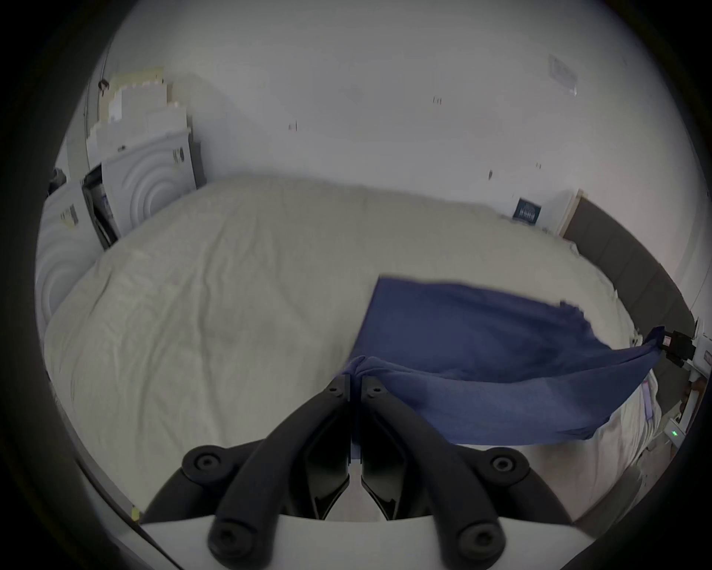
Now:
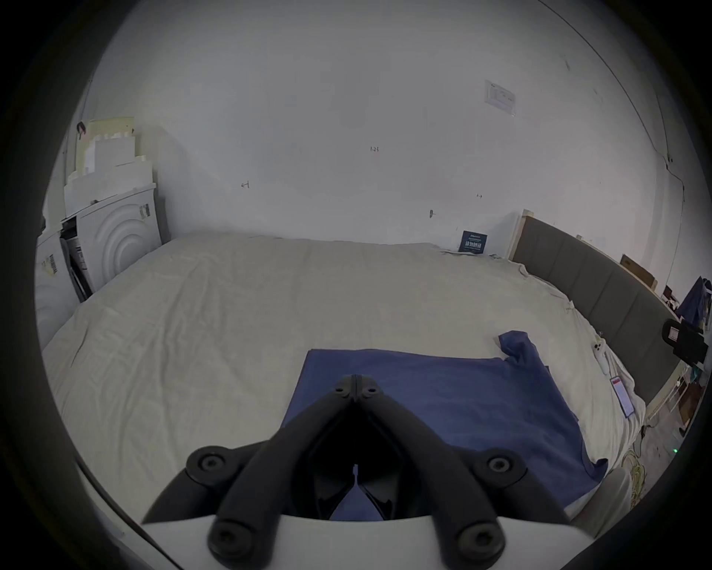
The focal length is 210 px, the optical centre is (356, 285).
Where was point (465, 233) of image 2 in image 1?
[521, 201]
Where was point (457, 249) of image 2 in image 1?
[511, 216]
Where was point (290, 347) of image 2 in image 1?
[362, 289]
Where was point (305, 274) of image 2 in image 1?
[366, 217]
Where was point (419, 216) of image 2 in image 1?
[477, 176]
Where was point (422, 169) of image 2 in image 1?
[484, 128]
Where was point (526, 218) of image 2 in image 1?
[580, 199]
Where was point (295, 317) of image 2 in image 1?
[364, 257]
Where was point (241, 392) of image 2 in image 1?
[306, 337]
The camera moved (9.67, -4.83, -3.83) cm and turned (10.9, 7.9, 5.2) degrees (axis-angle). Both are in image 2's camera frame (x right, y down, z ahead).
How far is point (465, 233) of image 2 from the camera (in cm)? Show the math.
Same point in image 1: (521, 201)
Lens distortion: too large to triangulate
Estimated depth: about 107.8 cm
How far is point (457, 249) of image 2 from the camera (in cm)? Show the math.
Same point in image 1: (511, 216)
Lens distortion: too large to triangulate
Estimated depth: about 112.9 cm
